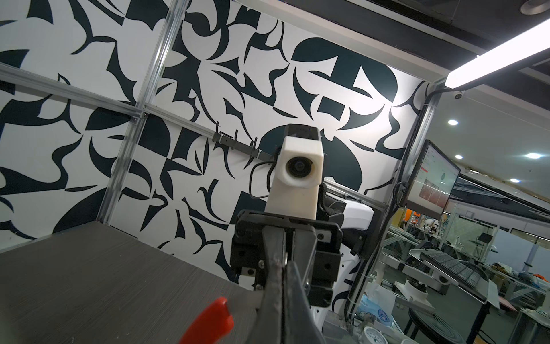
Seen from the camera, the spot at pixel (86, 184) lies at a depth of 0.66 metres.
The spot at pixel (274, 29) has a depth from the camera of 0.74 metres.
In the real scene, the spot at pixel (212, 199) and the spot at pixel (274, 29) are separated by 0.66 metres, point to point.
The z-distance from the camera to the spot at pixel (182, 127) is 0.76 metres.
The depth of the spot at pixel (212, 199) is 0.76 metres.
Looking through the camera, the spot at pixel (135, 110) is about 0.71 metres away.
